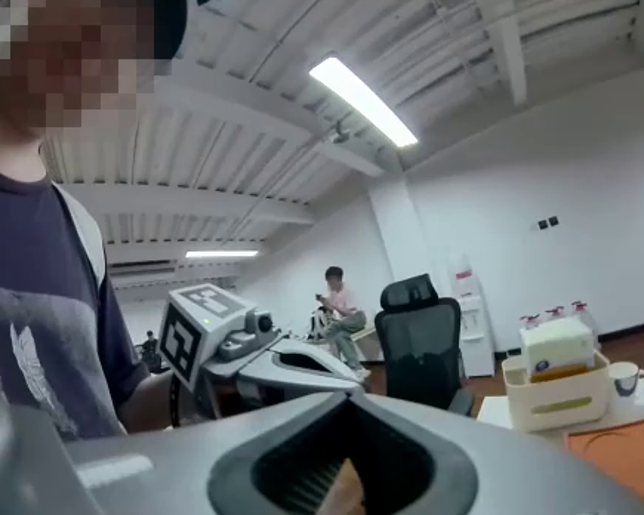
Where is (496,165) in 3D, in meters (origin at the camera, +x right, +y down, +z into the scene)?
(1.940, -1.128, 2.041)

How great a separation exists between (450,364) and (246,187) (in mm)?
3190

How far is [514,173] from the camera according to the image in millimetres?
1903

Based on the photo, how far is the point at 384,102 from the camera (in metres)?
1.45

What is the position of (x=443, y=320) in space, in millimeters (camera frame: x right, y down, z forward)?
(608, 309, 988)

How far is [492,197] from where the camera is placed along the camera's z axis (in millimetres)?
2081

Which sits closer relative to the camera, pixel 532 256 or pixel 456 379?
pixel 456 379

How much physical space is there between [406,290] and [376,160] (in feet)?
6.83

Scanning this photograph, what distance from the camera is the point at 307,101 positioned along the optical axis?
203.6 centimetres

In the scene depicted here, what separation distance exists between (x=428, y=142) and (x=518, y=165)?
3.716 feet

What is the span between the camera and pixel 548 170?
163.1 centimetres

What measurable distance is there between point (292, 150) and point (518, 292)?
119.92 inches

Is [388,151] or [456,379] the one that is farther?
[388,151]

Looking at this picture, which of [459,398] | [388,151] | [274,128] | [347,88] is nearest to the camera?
[459,398]

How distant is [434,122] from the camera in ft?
8.03

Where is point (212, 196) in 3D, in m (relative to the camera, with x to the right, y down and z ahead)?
(-1.508, -0.859, 2.979)

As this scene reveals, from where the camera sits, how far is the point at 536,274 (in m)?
1.72

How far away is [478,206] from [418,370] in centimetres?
210.1

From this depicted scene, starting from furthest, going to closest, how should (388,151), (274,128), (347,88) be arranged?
(388,151), (274,128), (347,88)

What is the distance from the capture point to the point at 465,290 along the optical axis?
2.21 m

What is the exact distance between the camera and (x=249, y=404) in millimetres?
150

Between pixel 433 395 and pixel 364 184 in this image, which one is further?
pixel 364 184

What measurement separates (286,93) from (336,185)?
6.030 ft
